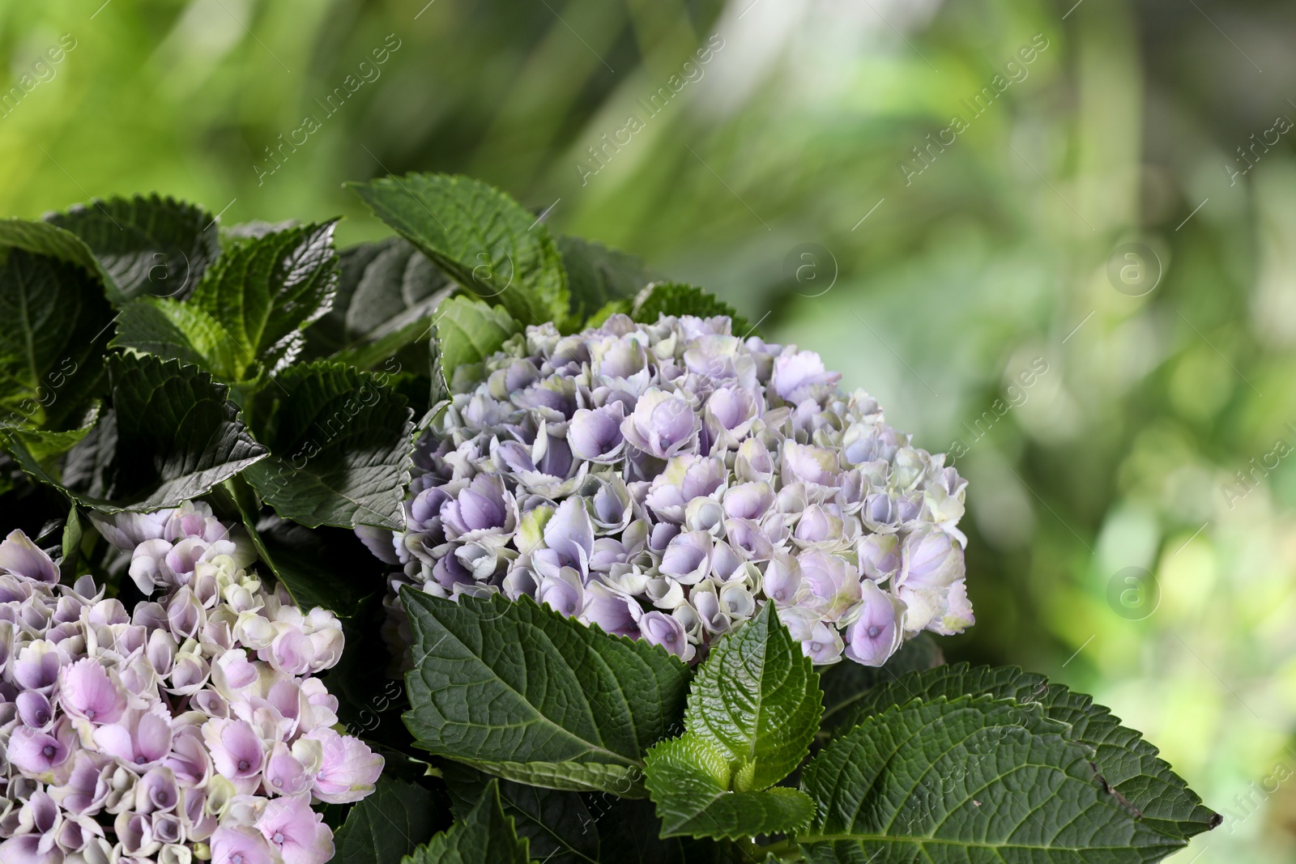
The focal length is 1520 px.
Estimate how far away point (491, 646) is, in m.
0.393
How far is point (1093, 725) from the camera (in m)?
0.407
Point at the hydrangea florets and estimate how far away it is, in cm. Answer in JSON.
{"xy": [684, 496], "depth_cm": 40.7}
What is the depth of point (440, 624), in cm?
38.8
